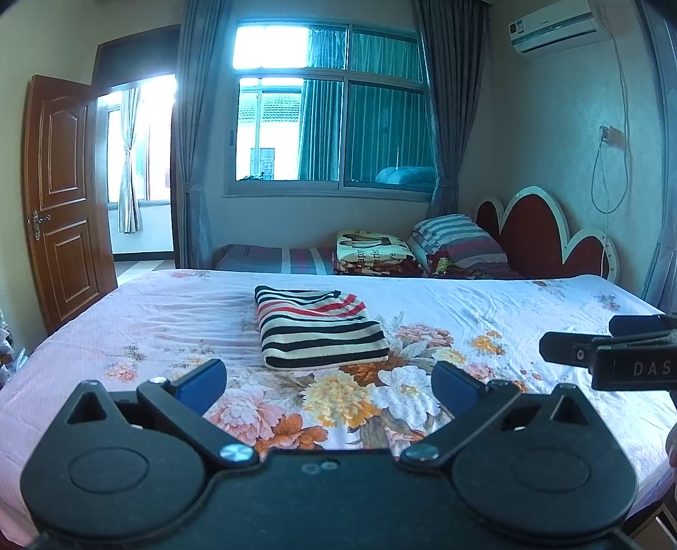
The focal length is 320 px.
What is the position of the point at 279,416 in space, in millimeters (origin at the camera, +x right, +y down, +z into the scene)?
(-68, 174, 393)

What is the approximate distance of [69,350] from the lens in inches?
17.28

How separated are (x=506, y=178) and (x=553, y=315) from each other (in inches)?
66.80

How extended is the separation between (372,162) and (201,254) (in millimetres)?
1444

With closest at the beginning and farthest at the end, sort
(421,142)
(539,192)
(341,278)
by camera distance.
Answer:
(341,278) < (539,192) < (421,142)

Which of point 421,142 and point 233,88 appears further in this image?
point 421,142

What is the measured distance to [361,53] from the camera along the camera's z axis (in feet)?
6.214

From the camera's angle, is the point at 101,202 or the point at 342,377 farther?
the point at 101,202

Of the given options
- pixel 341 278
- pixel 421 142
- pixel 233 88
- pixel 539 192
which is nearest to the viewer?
pixel 341 278

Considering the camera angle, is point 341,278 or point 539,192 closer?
point 341,278

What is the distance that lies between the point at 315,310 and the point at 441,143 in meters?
2.035

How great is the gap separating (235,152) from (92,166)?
120.0cm

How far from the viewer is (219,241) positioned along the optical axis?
2.191 metres

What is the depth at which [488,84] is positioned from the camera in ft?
6.354

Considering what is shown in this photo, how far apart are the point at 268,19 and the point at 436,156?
166.4 cm

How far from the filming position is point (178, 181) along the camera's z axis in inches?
75.72

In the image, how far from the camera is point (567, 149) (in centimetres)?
133.1

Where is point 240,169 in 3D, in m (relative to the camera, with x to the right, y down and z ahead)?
(-0.679, -0.880, 2.203)

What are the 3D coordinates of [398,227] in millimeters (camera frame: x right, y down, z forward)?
(513, -445, 2318)

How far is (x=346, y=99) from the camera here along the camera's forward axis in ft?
6.683

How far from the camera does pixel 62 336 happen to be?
0.475m

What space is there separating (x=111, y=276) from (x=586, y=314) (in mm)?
3022

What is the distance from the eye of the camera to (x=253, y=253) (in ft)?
6.862
